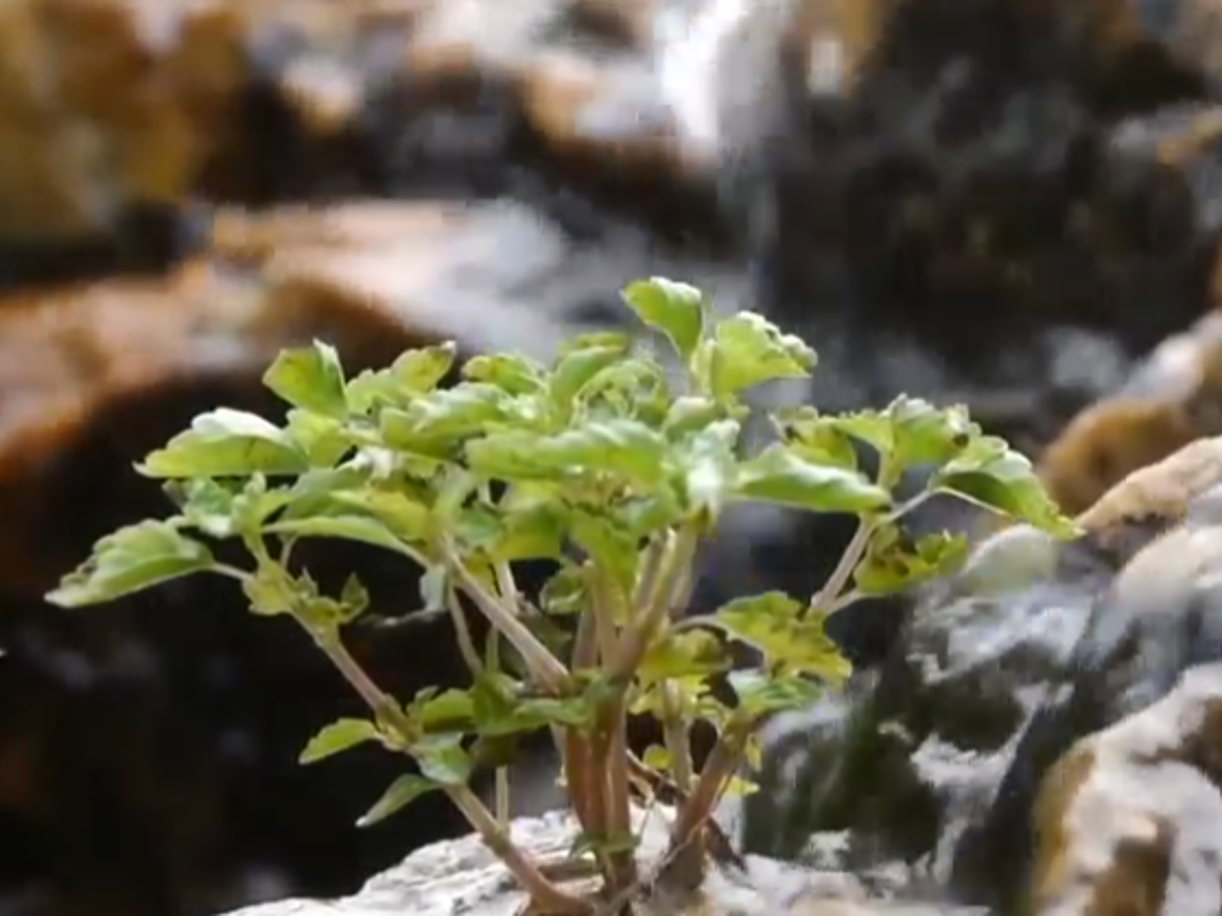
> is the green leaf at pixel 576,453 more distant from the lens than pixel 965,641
no
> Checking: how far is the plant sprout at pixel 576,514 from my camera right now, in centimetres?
40.1 centimetres or so.
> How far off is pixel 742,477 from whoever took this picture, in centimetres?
Looks like 38.2 centimetres.
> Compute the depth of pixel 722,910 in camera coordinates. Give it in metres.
Approximately 0.439 metres.
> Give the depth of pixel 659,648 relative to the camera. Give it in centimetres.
The camera is 42.1 centimetres from pixel 659,648.
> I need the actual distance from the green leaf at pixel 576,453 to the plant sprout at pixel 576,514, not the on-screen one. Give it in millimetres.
approx 28 millimetres
